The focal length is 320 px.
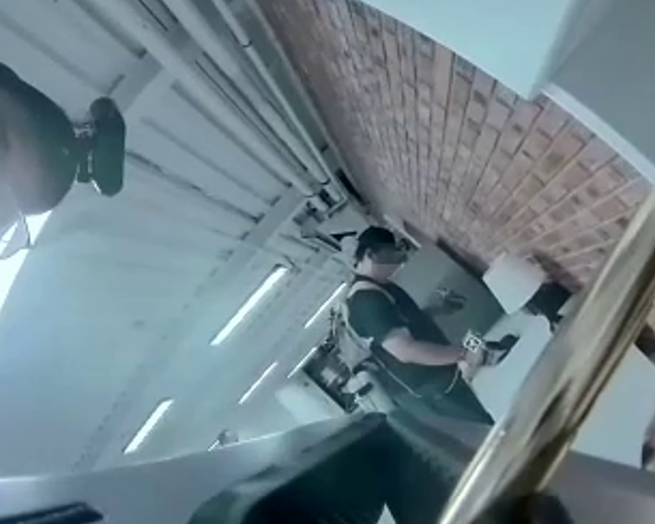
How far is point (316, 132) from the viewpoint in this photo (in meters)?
2.27

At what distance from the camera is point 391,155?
1.67 meters

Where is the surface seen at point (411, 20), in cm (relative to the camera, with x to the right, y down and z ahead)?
(5.6, -18.1, 20.0)

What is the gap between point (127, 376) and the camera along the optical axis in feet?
11.45

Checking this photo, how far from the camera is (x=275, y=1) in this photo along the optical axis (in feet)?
3.56

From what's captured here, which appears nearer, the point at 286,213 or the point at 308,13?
the point at 308,13

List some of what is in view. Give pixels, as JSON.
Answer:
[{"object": "person", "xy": [398, 318]}, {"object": "stem", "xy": [613, 310]}]

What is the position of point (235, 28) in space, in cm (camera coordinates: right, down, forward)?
(-43.9, -100.4, 123.7)

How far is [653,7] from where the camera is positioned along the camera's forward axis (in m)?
0.14

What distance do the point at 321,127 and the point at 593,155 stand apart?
6.677ft

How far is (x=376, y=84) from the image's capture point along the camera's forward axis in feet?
3.54

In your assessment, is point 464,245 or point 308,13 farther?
point 464,245

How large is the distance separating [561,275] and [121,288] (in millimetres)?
3052

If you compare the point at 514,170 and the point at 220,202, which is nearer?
the point at 514,170

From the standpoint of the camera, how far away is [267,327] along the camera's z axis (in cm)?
399.5

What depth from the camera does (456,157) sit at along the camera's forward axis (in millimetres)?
1072

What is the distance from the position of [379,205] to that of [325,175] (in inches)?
29.64

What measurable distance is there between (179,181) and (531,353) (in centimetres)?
242.2
